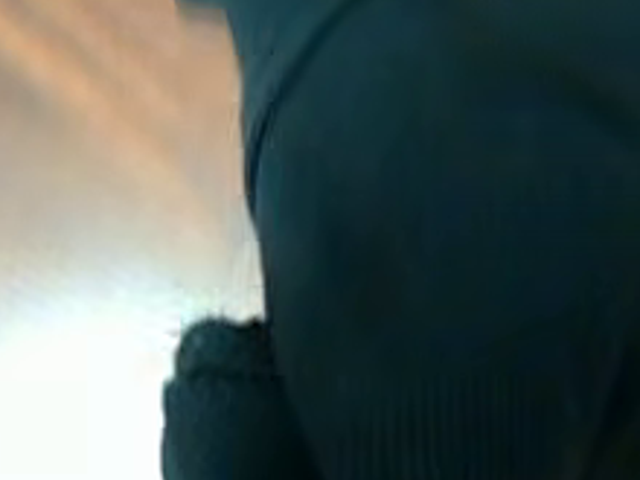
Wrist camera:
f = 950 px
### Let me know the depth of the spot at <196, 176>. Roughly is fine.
30 cm.

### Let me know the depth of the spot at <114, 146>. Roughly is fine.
30 cm.

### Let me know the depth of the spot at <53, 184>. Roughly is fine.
31 cm.

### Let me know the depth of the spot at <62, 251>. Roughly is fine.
31 cm.

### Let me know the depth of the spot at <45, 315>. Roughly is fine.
31 cm.

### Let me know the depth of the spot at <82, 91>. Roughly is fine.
30 cm.

